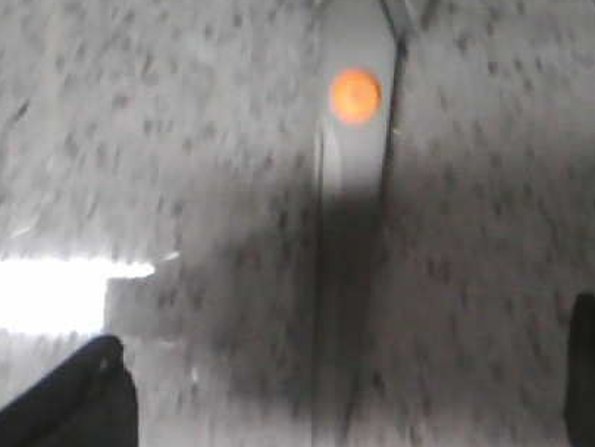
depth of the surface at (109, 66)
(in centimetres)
15
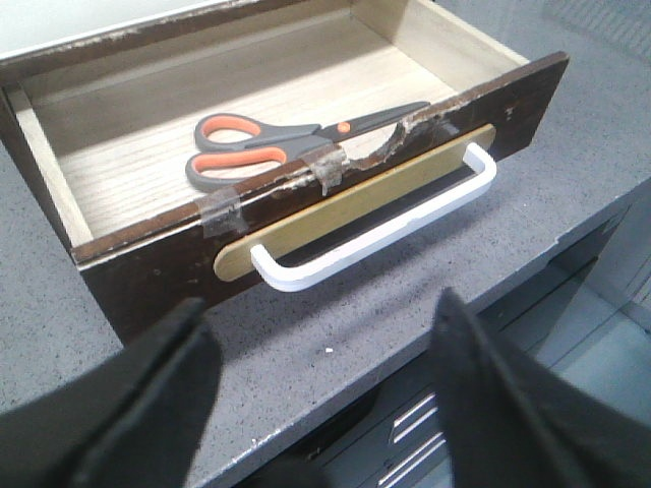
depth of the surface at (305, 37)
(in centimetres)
45
